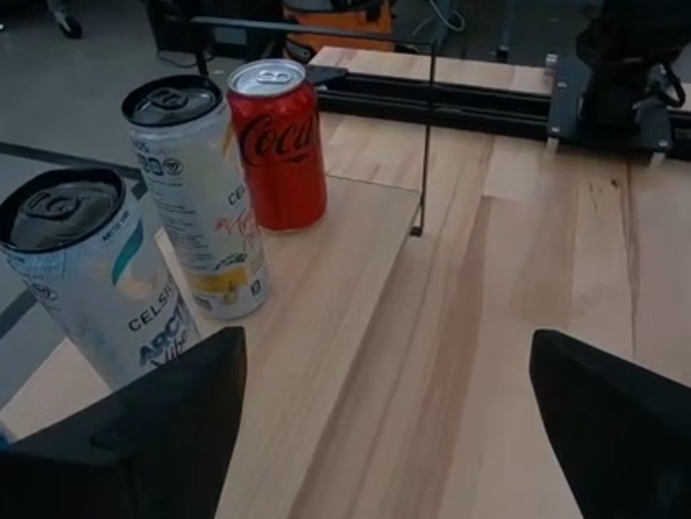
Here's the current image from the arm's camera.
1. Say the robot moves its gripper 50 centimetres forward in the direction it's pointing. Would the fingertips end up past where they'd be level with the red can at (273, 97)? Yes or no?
yes
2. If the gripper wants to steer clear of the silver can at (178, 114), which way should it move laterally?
right
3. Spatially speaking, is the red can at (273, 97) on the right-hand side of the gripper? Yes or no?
no
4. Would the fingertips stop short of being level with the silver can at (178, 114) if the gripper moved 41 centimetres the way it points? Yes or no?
no
